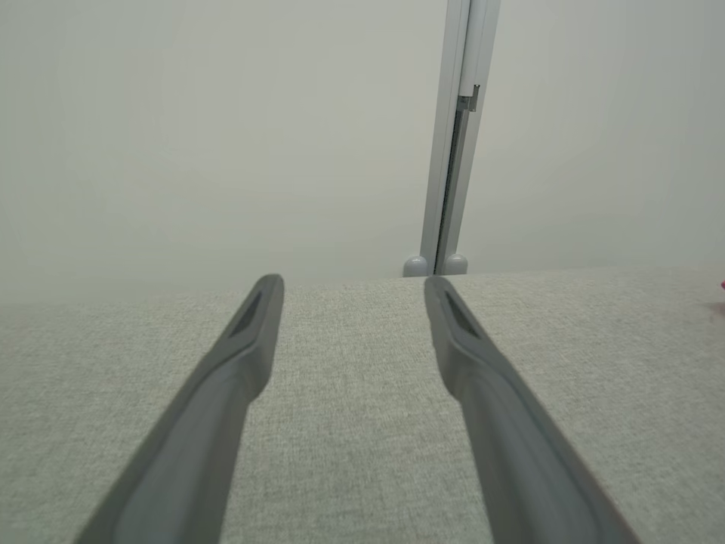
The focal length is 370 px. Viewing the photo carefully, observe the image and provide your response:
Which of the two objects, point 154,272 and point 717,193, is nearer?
point 154,272

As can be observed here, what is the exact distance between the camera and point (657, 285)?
31.0cm

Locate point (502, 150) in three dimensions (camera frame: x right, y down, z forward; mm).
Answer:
(211, -182, 547)

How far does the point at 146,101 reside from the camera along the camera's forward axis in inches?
17.56

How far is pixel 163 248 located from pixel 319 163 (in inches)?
10.28

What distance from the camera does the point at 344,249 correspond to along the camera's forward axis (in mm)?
583

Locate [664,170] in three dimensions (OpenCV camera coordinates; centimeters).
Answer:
(50.9, -17.1, 59.6)

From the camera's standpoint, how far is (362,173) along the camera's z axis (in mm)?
530

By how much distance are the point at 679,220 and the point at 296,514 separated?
0.810m

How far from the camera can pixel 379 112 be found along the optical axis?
494mm

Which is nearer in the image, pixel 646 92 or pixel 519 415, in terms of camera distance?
pixel 519 415

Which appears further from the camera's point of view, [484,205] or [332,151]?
[484,205]

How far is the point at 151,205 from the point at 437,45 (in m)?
0.441

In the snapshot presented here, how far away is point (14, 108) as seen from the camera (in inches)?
16.74

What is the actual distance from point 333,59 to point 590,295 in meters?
0.397

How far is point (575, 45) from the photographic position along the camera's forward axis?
1.594ft

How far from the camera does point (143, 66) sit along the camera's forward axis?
427mm

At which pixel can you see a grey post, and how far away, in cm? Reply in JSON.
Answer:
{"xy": [448, 150], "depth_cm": 53.9}
